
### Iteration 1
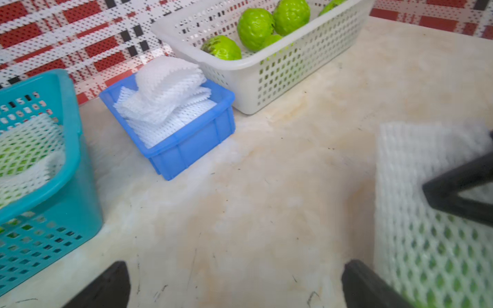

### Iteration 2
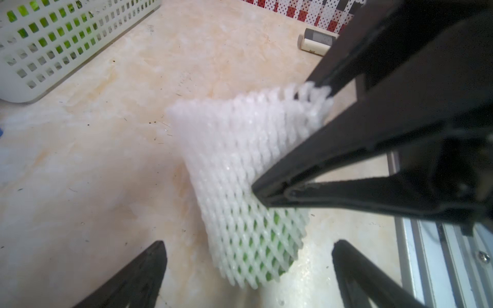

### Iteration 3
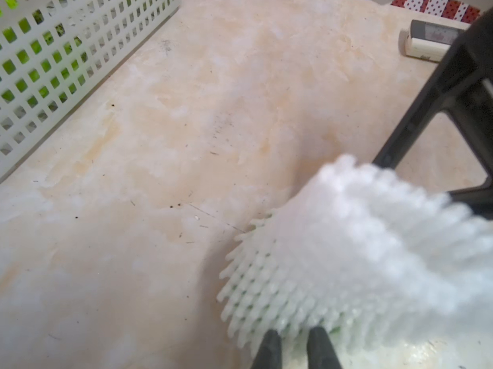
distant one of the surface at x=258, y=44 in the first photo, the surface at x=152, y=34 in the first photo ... The surface at x=152, y=34 in the first photo.

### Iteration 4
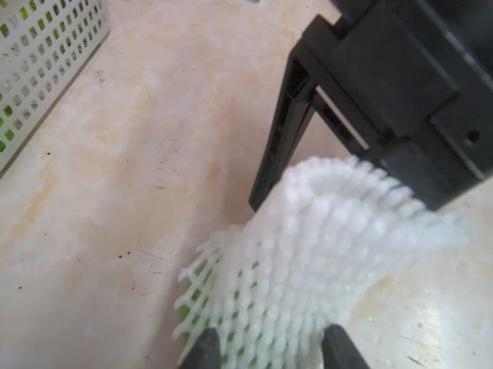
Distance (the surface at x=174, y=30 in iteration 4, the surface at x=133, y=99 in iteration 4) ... 11.0 centimeters.
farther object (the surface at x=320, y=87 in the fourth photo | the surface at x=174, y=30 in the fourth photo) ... The surface at x=174, y=30 in the fourth photo.
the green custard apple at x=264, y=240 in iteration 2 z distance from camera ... 9.5 centimeters.
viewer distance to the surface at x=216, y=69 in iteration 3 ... 28.4 centimeters.
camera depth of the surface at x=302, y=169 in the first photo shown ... 28.1 centimeters.
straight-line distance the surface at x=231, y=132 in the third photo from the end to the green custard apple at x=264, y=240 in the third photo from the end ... 6.0 centimeters.
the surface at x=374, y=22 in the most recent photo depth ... 6.5 centimeters.
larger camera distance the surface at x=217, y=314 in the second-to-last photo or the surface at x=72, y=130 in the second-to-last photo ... The surface at x=72, y=130 in the second-to-last photo.
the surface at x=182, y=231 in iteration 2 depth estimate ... 15.0 centimeters.
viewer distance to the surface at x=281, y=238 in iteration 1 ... 23.3 centimeters.
